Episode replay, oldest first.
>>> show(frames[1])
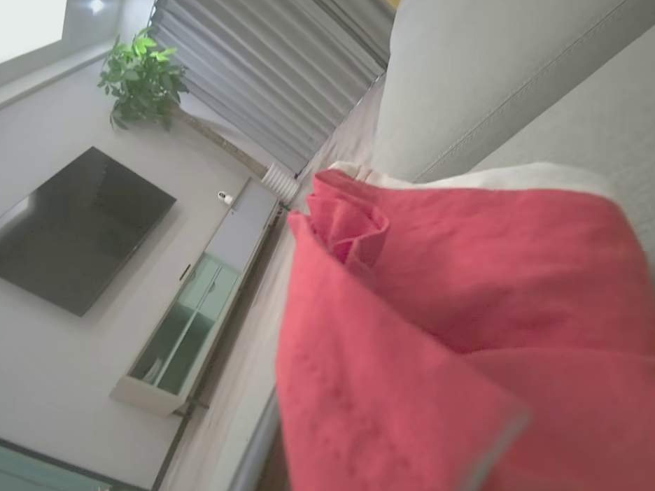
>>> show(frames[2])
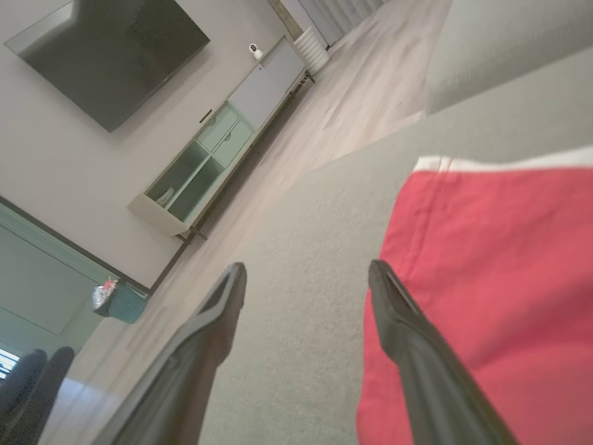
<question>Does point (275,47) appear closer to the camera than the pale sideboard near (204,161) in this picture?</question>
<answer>No</answer>
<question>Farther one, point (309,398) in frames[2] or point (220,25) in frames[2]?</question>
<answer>Point (220,25) in frames[2]</answer>
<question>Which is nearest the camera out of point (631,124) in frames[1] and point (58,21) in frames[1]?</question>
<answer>Point (631,124) in frames[1]</answer>
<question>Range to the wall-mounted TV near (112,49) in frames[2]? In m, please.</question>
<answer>2.17 meters</answer>
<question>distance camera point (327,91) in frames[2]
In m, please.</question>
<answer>2.45 meters</answer>
